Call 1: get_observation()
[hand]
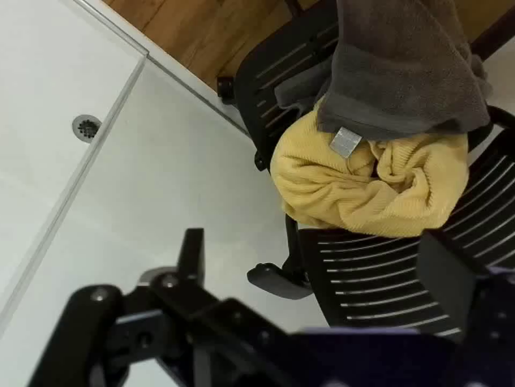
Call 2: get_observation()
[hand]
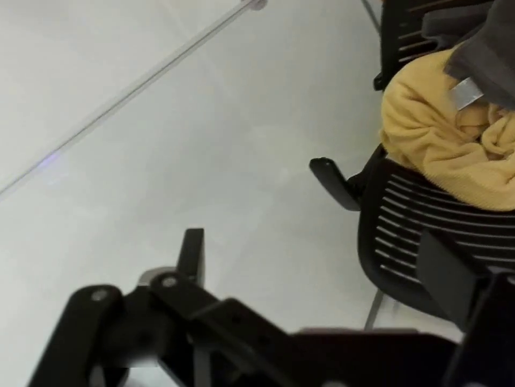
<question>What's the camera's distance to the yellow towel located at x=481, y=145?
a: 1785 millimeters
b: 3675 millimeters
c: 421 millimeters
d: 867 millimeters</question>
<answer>d</answer>
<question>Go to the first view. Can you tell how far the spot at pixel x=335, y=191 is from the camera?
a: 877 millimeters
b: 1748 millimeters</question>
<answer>a</answer>
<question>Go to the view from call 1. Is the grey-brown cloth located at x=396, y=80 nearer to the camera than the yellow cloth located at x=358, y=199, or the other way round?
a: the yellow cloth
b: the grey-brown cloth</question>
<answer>b</answer>
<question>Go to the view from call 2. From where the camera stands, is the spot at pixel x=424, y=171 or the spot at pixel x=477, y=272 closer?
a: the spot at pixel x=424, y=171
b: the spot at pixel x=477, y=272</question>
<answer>b</answer>
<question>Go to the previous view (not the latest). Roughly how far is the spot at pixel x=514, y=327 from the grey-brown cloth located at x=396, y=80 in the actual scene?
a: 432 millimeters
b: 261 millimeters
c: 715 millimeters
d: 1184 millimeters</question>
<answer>c</answer>
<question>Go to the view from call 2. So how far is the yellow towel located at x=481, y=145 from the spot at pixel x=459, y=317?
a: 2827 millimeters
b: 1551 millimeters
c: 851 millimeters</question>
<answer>c</answer>
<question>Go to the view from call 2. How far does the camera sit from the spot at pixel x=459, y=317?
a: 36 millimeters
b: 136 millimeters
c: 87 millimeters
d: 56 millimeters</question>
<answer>b</answer>
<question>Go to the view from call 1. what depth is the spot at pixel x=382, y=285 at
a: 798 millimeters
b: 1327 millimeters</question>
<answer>a</answer>
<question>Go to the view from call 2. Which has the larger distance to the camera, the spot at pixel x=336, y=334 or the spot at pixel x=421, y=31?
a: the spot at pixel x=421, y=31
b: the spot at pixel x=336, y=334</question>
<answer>a</answer>
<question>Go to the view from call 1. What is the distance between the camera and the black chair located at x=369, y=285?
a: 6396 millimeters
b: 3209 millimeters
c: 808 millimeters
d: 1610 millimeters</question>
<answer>c</answer>
